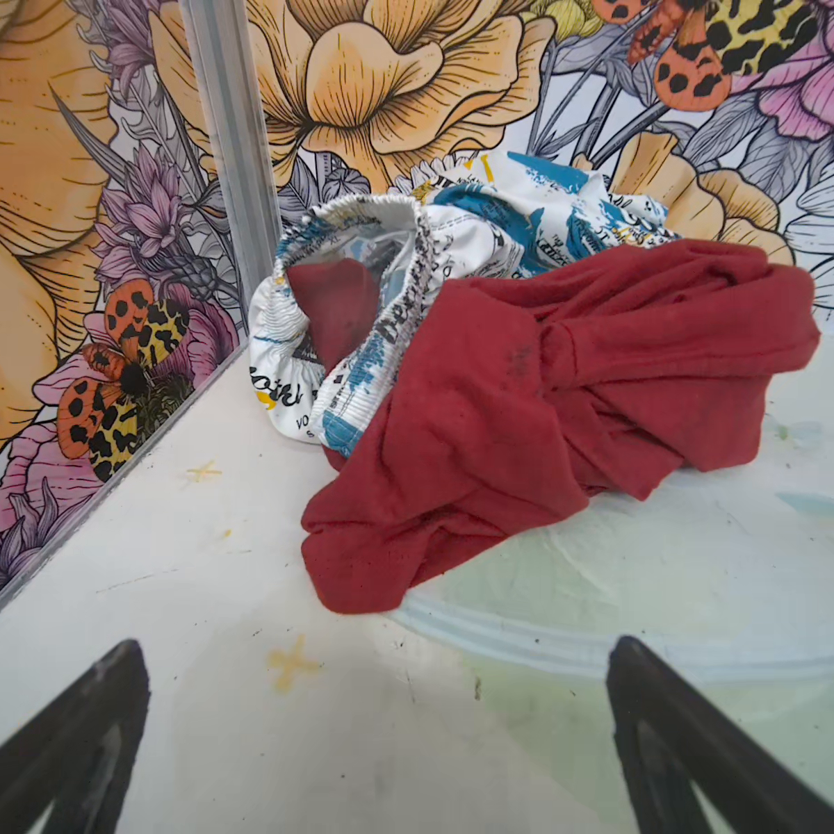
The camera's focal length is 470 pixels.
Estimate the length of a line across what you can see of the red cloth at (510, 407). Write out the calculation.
Actual span ≈ 23.3 cm
Edge pixels: (333, 481), (813, 283)
Span in the image = √((813 − 333)² + (481 − 283)²) = 519 px
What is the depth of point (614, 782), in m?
0.165
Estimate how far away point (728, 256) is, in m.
0.217
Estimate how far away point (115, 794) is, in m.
0.083
